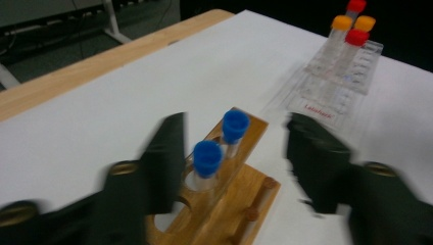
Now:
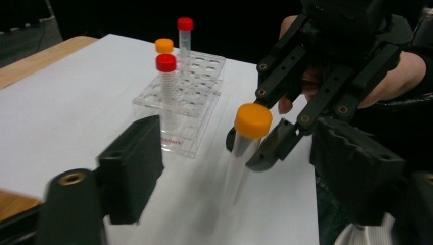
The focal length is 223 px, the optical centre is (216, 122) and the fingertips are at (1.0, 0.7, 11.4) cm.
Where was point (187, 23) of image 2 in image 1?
[359, 5]
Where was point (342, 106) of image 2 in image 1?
out of view
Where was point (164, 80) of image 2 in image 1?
[347, 53]
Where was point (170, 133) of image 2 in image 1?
[323, 104]
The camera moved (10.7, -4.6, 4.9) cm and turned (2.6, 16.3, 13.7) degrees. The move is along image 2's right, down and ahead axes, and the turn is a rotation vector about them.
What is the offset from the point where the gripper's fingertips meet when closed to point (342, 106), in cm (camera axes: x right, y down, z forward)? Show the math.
In image 1: out of view, so can't triangulate
Depth by eye ~ 13.8 cm
Right of the camera = (x - centre x) * depth / focal length = (342 - 216) * 13.8 / 223 = 7.8 cm
Down from the camera = (y - centre y) * depth / focal length = (106 - 122) * 13.8 / 223 = -1.0 cm
Offset = (right, down, depth) - fingertips = (7.8, -1.0, 13.8) - (1.0, 0.7, 11.4) = (6.8, -1.7, 2.4) cm
Would closing now pinch that exact spot? no
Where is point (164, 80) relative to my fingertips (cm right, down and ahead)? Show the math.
In image 1: (347, 53)
Lens distortion: small
Without the rotation = (347, 53) rotated by (-2.6, -16.3, -13.7) degrees = (256, 52)
Disparity in x = 256 - 164 = 92 px
Pixels from centre = 256 - 216 = 40 px
Depth = (focal length * move right - pixels from centre * move ahead) / disparity = (223 * 10.7 - 40 * 4.9) / 92 = (2386.1 - 196) / 92 = 2190.1 / 92 = 23.8 cm
Right of the camera = (x - centre x) * depth / focal length = (164 - 216) * 23.8 / 223 = -5.5 cm
Down from the camera = (y - centre y) * depth / focal length = (80 - 122) * 23.8 / 223 = -4.5 cm
Offset = (right, down, depth) - fingertips = (-5.5, -4.5, 23.8) - (1.0, 0.7, 11.4) = (-6.5, -5.2, 12.4) cm
Would closing now pinch that exact spot? no
